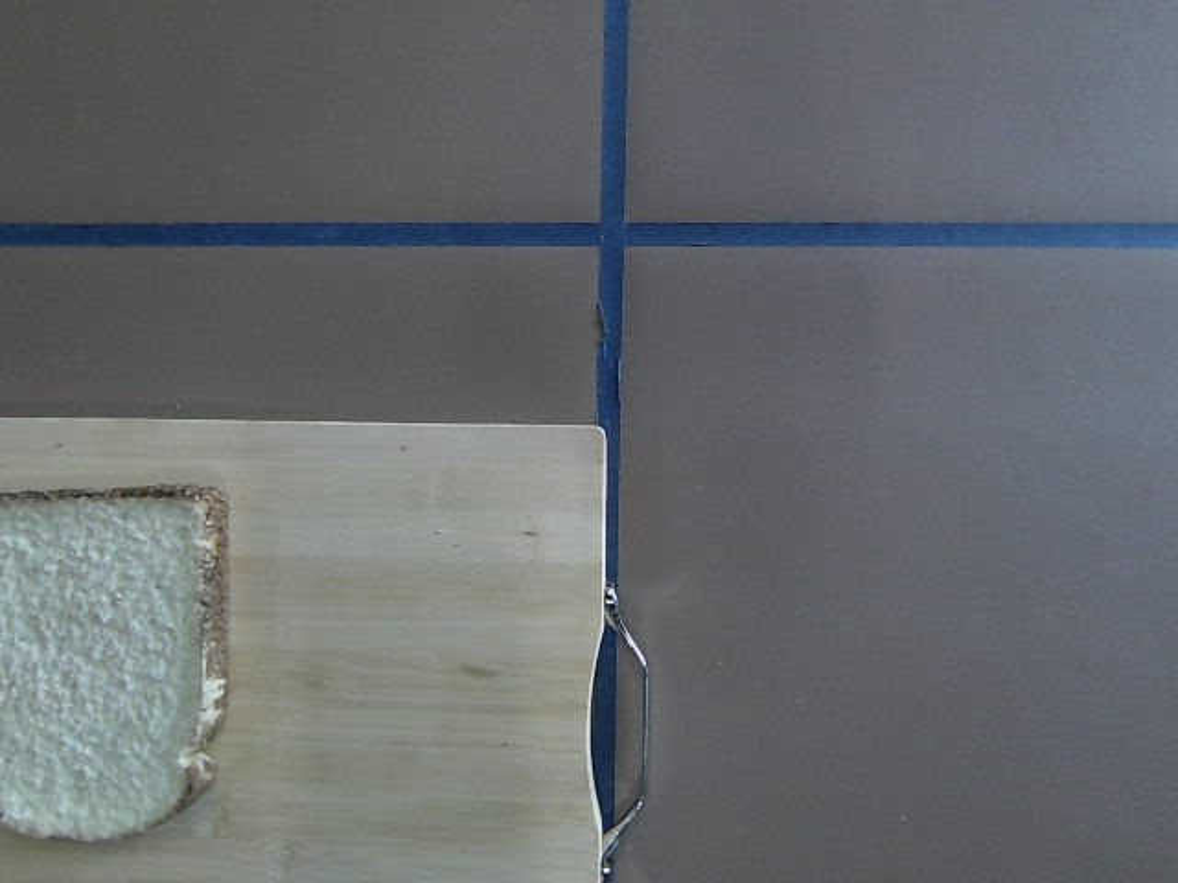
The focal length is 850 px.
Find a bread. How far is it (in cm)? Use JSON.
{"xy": [113, 574], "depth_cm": 34.7}
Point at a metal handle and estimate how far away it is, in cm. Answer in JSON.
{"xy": [615, 836], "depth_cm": 34.8}
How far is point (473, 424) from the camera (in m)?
0.35
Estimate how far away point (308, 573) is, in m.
0.34
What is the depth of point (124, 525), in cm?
34.7
